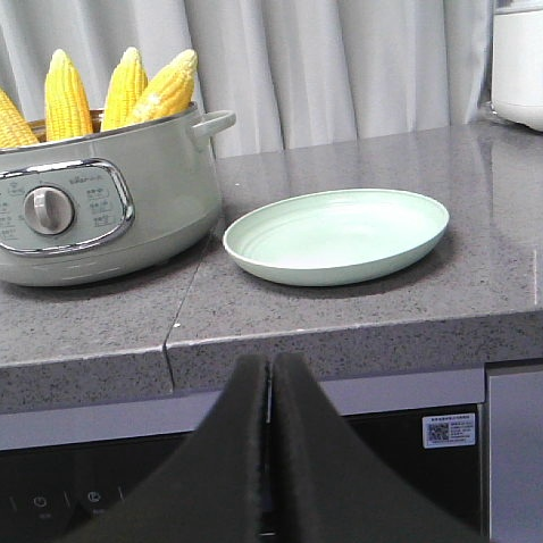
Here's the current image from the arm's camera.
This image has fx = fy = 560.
(1) Need the left-right offset of the green plate located at (339, 234) wrt the fingertips. I need it in cm.
Solution: 6.9 right
(2) By how much should the gripper move forward to bring its tips level with the green plate located at (339, 234) in cm? Number only.
Solution: 40.4
